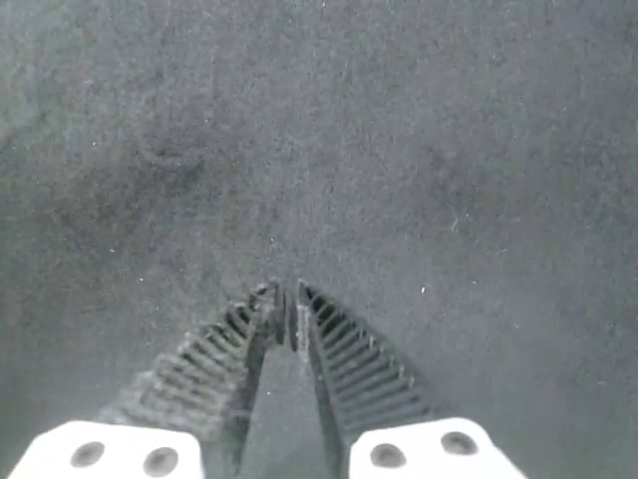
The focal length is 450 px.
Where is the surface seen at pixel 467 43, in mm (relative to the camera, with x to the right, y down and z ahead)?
(63, -78, 186)

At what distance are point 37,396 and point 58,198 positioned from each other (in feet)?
0.305

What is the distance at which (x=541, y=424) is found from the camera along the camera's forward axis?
0.683 feet

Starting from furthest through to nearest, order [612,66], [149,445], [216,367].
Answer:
[612,66], [216,367], [149,445]

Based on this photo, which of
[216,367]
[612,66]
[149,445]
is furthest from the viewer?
[612,66]

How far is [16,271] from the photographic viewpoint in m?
0.201

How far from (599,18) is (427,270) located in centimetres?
12.4

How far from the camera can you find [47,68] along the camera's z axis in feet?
0.619

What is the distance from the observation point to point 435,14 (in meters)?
0.185

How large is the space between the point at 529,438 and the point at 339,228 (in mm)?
131

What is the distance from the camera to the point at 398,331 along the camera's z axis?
0.203 m

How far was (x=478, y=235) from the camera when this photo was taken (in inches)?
7.76

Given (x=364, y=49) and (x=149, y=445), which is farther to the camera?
(x=364, y=49)

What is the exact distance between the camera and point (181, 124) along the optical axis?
0.192 m

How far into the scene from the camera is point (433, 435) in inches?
3.01

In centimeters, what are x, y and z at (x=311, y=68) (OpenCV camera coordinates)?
(-0.1, -6.9, 18.8)

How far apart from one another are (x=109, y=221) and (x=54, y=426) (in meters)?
0.101

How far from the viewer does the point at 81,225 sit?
0.198 metres

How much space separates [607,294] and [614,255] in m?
0.017

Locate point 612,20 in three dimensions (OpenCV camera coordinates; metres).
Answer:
(0.122, -0.087, 0.183)

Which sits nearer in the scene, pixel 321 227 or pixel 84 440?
pixel 84 440

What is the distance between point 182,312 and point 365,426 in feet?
0.453

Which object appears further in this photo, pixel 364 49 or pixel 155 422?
pixel 364 49
